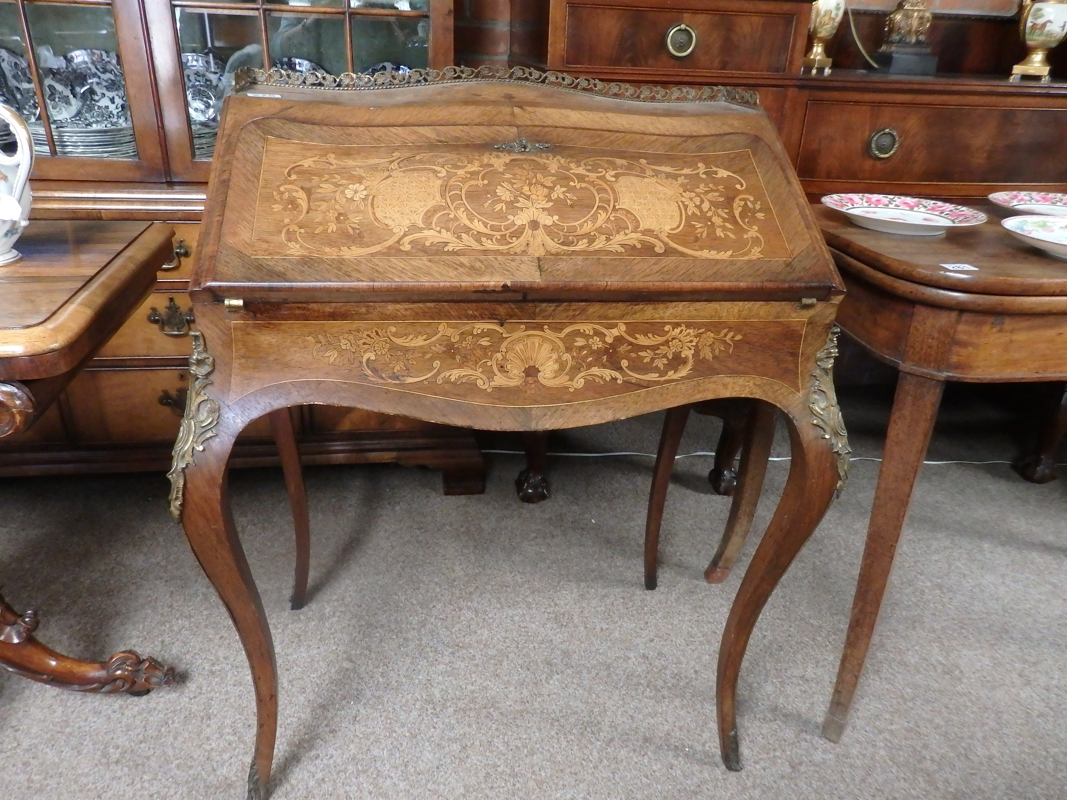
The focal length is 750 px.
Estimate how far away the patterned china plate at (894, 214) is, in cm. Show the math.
Opposite edges: (822, 203), (986, 220)
True span ≈ 28.0 cm
Span in the image = √((986 - 822)² + (220 - 203)²) = 165 px
Depth = focal length · true span / span in the image = 750 · 28.0 / 165 = 127.3 cm
